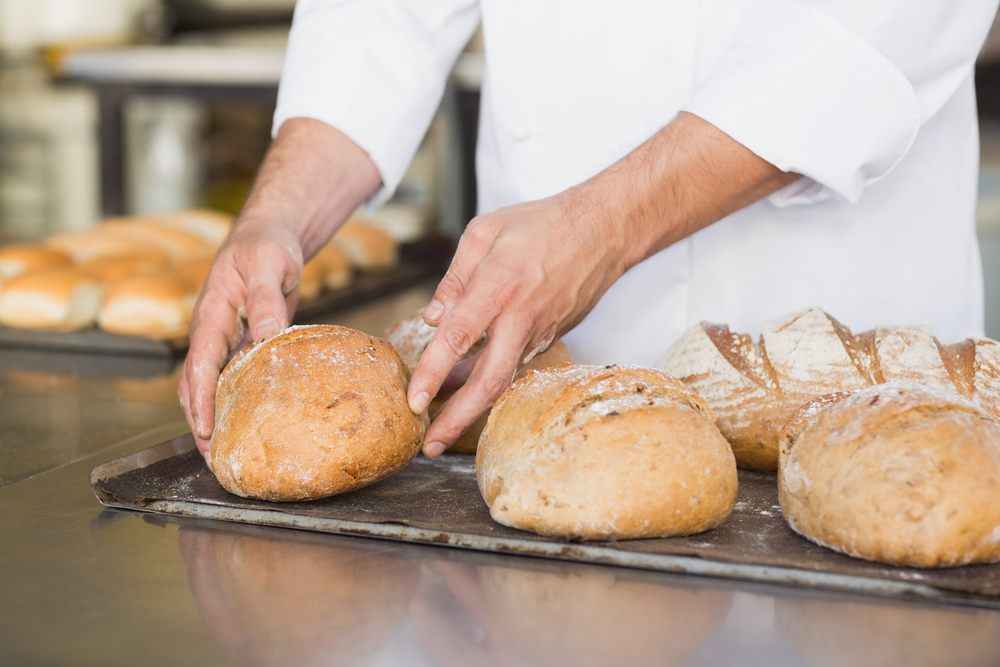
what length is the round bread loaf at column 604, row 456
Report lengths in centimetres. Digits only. 19.0
